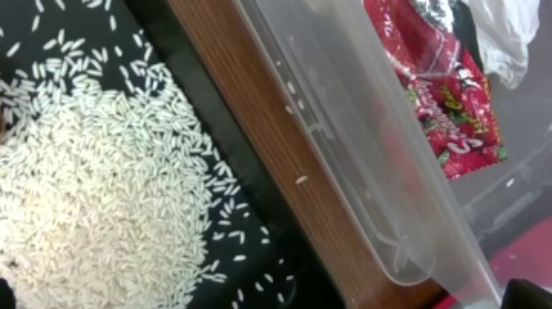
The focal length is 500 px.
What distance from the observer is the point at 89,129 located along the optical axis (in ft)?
0.725

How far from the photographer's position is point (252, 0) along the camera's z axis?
23.1cm

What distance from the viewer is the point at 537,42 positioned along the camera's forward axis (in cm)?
30.0

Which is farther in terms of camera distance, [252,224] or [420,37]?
[252,224]

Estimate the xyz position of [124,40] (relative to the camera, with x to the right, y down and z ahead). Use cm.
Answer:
(-6.7, -5.1, 21.8)

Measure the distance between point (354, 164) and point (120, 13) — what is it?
14.3cm

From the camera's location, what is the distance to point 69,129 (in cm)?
21.8

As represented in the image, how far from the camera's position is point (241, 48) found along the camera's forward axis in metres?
0.239

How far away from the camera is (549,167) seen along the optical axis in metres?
0.324

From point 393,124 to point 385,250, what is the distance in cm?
13.6

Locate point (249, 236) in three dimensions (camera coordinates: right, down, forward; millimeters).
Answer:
(-14, 42, 262)

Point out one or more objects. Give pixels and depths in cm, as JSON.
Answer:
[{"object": "red wrapper", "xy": [437, 83], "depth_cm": 24.1}]

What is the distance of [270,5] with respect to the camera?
0.229 metres

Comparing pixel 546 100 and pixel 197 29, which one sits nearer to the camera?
pixel 197 29

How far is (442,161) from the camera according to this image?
10.57 inches

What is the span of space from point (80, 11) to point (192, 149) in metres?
0.080

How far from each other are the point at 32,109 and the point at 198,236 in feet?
0.322
